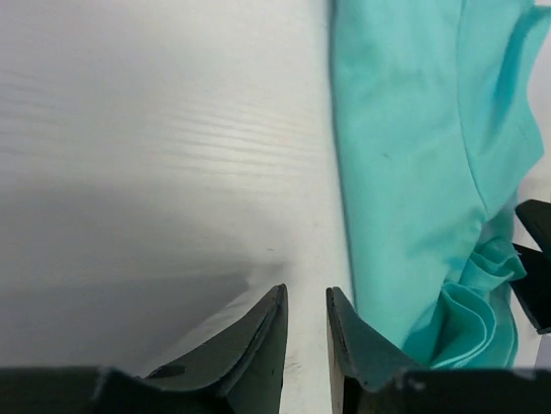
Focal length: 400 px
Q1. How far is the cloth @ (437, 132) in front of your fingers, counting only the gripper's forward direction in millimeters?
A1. 102

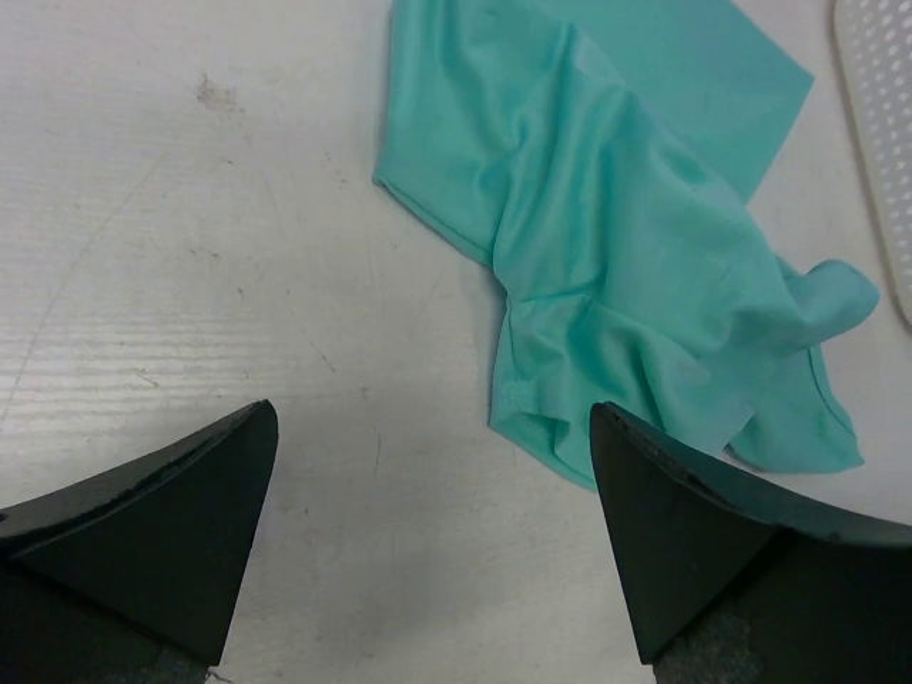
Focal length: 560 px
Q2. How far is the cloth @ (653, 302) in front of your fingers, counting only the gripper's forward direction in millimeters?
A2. 95

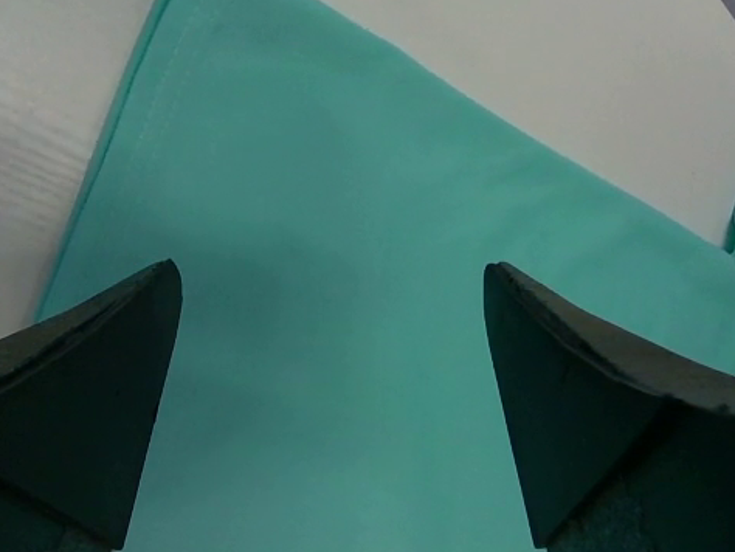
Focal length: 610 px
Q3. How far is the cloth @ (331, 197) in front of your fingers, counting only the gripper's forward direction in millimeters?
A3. 63

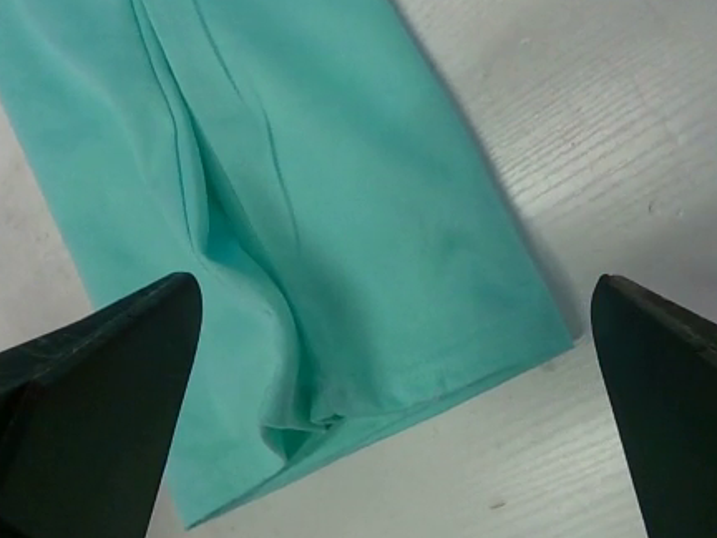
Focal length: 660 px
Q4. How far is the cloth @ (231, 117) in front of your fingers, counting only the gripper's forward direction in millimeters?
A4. 126

